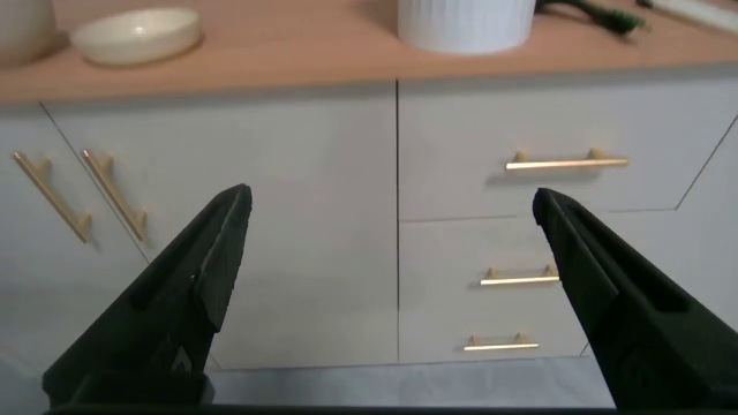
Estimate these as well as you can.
The spot at <251, 90> sits 39.2 cm from the camera.
The z-distance from the camera to the spot at <518, 166> is 45.2 cm.
In camera coordinates, the spot at <452, 20> has a depth of 35.6 cm.
The straight-line distance between the spot at <518, 166> and the spot at <277, 221> is 33.0 cm.
As the crow flies, the spot at <275, 62> to the spot at <253, 82> is 3.2 cm.
